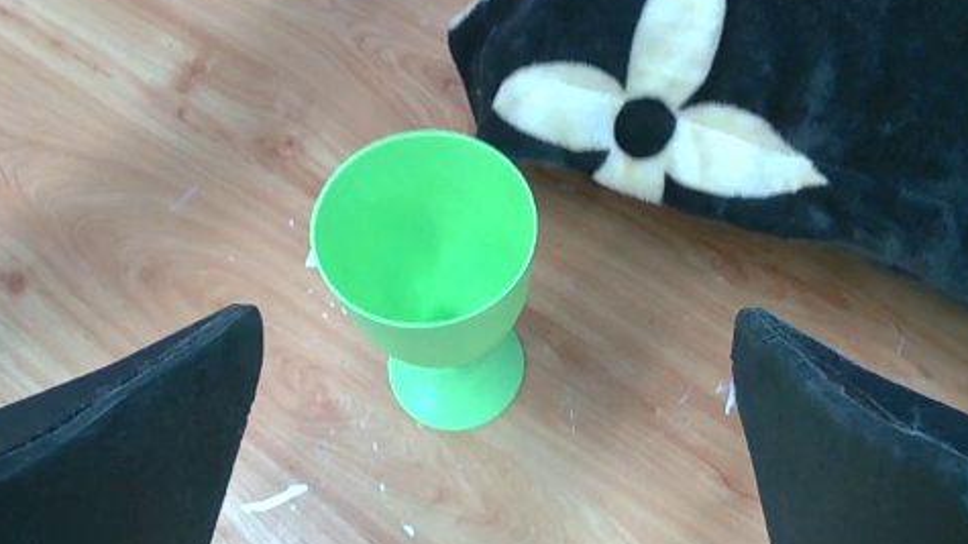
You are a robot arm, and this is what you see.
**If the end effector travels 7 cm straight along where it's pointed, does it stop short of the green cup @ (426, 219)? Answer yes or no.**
yes

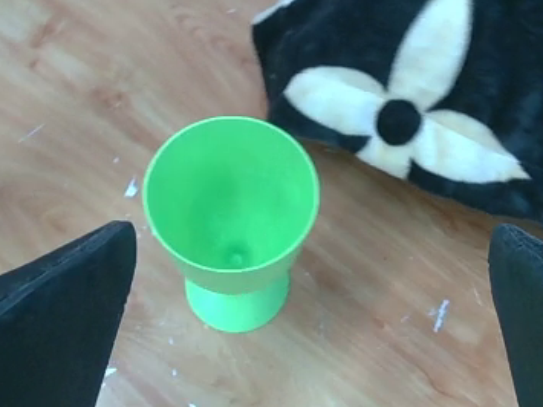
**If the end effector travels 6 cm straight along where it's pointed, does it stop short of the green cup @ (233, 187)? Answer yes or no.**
yes

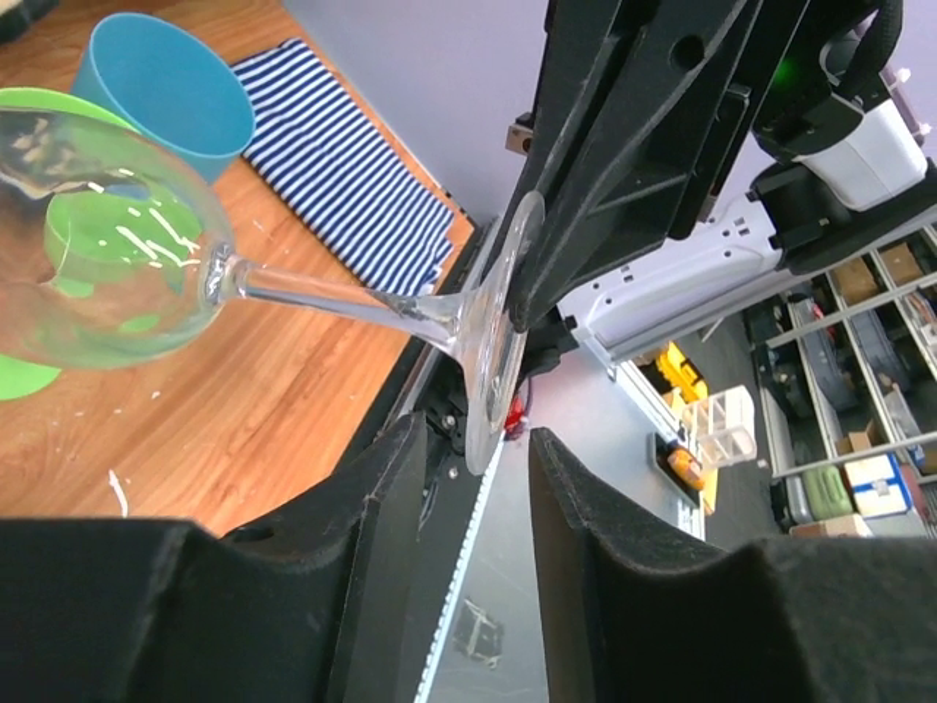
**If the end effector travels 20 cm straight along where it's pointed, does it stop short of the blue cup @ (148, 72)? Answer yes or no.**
yes

